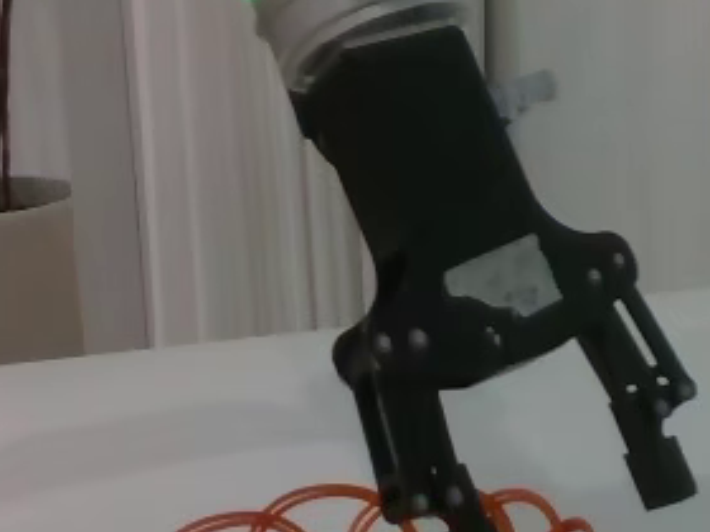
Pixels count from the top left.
How far away does the point at 107,211 sit from the point where this was shot? About 79.3 in.
How far away does the point at 432,59 sit from the point where this was shot? About 15.4 in.
Under 20 in from the camera, the point at 518,282? Yes.
I'd like the distance from the camera to the point at 414,434. About 15.2 in.
If I'm looking through this camera, how far away is the point at 477,361? About 15.1 in.
Report the depth value at the point at 526,411. About 27.1 in.
distance the point at 477,361 and the point at 518,282 About 0.9 in.
Tell me if the point at 422,426 is nearer to the camera than 30 in. Yes.
